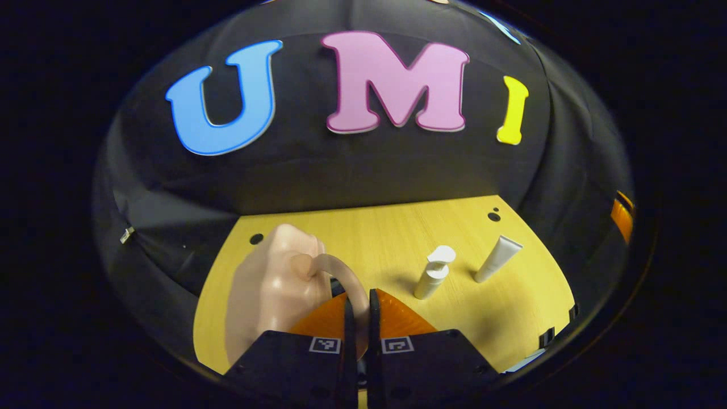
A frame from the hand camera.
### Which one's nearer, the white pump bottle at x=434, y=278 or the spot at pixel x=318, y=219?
The white pump bottle at x=434, y=278

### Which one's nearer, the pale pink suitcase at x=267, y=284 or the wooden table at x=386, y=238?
The pale pink suitcase

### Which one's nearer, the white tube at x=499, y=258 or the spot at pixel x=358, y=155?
The white tube at x=499, y=258

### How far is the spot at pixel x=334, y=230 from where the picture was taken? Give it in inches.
21.7 in

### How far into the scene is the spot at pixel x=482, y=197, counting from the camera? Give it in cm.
66.2 cm

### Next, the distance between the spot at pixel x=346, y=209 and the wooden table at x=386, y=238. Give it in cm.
19.3 cm

